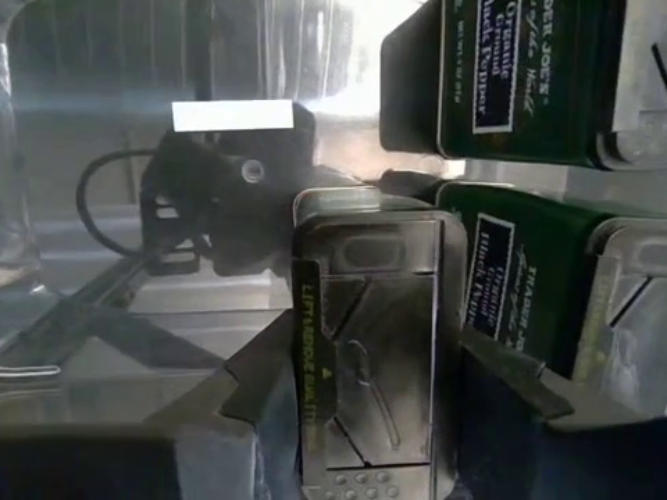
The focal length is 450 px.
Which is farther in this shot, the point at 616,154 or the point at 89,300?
the point at 89,300

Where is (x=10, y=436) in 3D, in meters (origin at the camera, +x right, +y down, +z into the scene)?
(-0.025, 0.015, 0.034)

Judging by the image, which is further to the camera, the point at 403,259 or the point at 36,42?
the point at 36,42

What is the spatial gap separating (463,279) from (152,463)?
6.3 centimetres

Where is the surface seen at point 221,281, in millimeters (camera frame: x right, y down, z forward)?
(-40, 11, 160)

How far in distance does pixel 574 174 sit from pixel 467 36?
77mm

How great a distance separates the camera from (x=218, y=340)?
0.541 feet

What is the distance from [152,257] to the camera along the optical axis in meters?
0.154

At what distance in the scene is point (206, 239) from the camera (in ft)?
0.510

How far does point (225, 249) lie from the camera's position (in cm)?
15.7

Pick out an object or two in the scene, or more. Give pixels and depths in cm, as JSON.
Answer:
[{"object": "silver lid", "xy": [370, 334], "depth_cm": 8.2}]

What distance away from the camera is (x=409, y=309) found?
0.082 m

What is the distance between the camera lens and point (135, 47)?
0.457 feet

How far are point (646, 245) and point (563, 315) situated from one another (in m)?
0.020

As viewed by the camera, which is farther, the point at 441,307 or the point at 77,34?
the point at 77,34

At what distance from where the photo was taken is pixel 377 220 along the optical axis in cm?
7.9

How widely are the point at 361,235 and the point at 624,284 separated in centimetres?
5.3

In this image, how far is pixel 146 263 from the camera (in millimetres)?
155
